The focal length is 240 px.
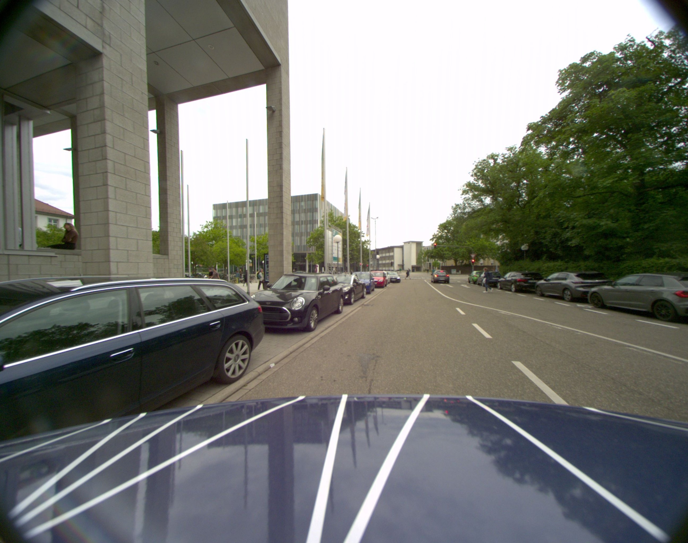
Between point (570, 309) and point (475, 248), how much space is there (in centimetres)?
5782

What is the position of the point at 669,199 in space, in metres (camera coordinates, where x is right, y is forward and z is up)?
(20.88, 15.57, 4.80)

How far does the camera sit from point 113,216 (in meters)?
3.83

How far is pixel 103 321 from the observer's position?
2.10m

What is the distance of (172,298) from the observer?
8.97ft

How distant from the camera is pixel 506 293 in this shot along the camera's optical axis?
1657 centimetres

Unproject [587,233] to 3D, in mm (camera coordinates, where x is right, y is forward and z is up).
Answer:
(12847, 12796, 2178)

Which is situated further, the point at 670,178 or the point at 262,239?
the point at 262,239

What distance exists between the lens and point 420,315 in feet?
29.1

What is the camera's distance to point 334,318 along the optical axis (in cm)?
849

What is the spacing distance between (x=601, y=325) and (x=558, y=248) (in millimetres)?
12911

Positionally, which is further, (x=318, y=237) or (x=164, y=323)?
(x=318, y=237)

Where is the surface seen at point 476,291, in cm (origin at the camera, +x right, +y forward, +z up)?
(990, 1820, -128)

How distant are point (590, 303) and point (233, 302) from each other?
1330cm

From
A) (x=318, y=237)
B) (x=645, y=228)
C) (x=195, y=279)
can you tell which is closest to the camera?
(x=645, y=228)

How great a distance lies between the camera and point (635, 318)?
8283mm

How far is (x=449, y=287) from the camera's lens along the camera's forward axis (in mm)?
21446

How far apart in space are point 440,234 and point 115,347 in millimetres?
80775

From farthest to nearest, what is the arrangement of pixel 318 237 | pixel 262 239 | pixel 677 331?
pixel 262 239, pixel 318 237, pixel 677 331

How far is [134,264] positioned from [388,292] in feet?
52.2

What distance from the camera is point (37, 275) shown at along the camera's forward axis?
480cm

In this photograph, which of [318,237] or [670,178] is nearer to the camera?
[670,178]

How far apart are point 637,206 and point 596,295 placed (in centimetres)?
886
